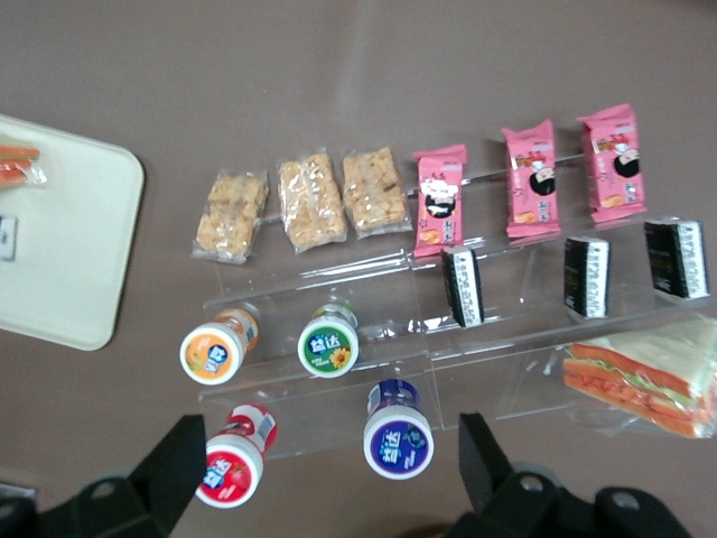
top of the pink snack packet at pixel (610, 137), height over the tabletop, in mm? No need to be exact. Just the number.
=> 65
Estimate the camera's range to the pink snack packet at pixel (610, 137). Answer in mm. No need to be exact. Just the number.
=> 469
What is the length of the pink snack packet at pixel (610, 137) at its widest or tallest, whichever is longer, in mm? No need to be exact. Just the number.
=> 121
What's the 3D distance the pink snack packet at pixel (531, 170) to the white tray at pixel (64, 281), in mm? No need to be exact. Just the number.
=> 596
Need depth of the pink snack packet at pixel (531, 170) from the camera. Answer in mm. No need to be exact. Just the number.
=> 471
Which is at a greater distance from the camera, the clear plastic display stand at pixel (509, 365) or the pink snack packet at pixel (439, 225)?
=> clear plastic display stand
